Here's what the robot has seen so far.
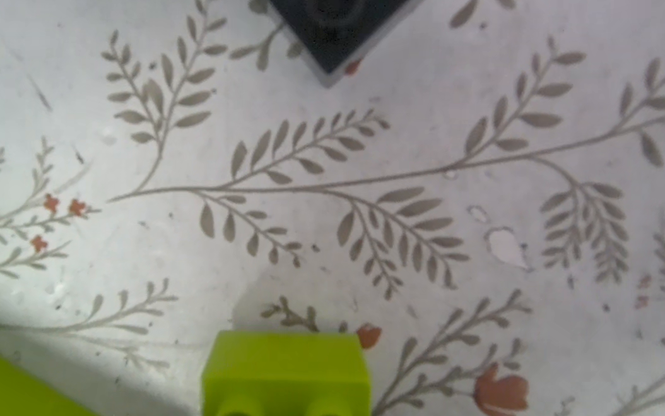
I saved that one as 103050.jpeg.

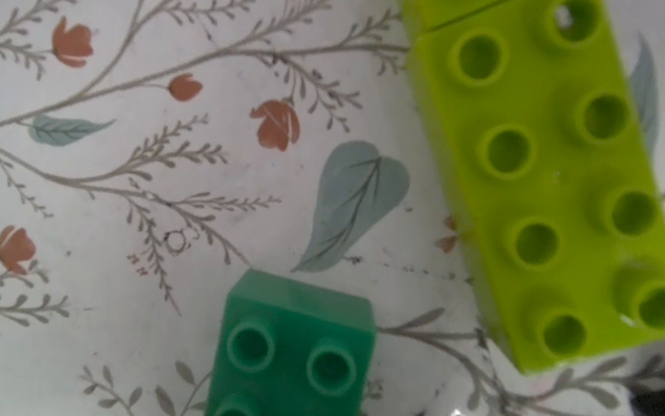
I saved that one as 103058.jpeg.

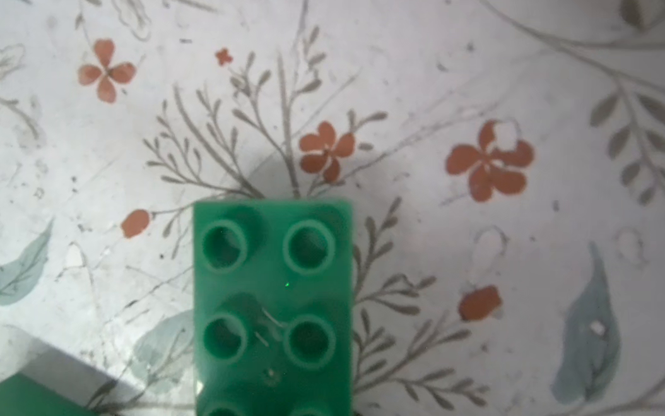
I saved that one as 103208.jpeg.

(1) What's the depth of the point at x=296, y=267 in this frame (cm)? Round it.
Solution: 8 cm
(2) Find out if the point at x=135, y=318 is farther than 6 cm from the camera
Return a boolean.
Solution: true
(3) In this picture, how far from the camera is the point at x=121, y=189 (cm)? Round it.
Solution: 10 cm
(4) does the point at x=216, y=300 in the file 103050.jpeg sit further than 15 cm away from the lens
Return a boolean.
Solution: false
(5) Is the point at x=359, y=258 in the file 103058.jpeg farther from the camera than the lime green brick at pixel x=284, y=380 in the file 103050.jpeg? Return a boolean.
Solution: true
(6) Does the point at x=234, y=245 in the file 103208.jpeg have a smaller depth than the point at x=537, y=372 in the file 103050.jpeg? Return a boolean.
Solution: true
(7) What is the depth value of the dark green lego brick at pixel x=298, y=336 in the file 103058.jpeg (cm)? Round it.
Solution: 9 cm
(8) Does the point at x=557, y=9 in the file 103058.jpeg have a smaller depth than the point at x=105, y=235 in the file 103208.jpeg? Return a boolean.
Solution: true
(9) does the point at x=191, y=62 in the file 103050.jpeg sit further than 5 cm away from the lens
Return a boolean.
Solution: true
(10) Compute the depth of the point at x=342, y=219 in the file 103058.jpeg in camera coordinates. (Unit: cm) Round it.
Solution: 10 cm
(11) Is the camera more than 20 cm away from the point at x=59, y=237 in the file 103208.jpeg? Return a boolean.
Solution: false
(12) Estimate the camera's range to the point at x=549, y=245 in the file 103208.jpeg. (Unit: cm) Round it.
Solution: 10 cm
